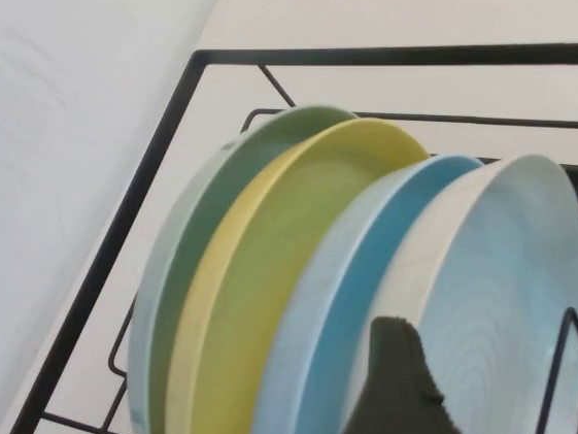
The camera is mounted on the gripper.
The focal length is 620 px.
What is the Euclidean distance between point (381,372) and point (245,23)? Measure in centimeters.
Answer: Somewhere around 55.7 cm.
What's the camera's distance to point (455,147)? Measure in centimeters.
Answer: Somewhere near 41.6 cm.
Would point (486,142) be more than 90 cm from the camera in this shot?
Answer: Nope.
Distance of point (486,142) relative to point (463,130)? Measure in centimeters.
Answer: Around 2.0 cm, point to point.
